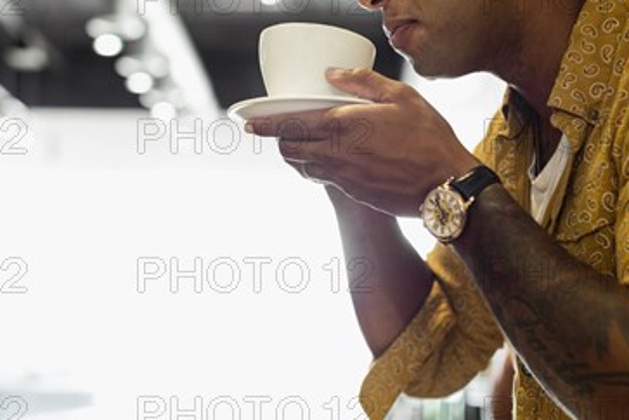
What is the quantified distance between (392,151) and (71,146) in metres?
10.7

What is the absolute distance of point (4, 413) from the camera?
3920 millimetres

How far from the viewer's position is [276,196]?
11.9 metres

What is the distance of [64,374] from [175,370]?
19.6 ft

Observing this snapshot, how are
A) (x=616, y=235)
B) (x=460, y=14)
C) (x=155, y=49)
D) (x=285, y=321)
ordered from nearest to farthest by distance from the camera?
(x=616, y=235)
(x=460, y=14)
(x=155, y=49)
(x=285, y=321)

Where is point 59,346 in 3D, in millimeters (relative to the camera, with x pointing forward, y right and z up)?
(5086, -1143, -610)

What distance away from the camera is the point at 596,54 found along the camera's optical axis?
1286 mm

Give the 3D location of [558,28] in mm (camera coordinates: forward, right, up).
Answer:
(1399, 302, 224)

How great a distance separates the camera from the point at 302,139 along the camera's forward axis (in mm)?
1207

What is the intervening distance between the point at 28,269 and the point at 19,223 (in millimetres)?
199

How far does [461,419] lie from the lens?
25.4ft

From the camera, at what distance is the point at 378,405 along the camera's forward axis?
158cm

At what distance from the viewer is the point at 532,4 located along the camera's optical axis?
1400 millimetres

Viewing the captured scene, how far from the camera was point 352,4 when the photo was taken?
10.0m

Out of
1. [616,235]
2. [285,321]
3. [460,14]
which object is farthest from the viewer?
[285,321]

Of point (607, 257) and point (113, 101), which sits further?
point (113, 101)

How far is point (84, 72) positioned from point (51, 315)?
678cm

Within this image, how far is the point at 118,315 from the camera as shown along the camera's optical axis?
1101 centimetres

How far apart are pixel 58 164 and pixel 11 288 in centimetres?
808

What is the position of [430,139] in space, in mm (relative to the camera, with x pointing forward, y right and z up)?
(1134, 116, 70)

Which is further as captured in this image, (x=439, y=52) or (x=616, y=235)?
(x=439, y=52)

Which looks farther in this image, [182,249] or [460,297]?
[182,249]

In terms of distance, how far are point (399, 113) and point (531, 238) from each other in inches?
7.7
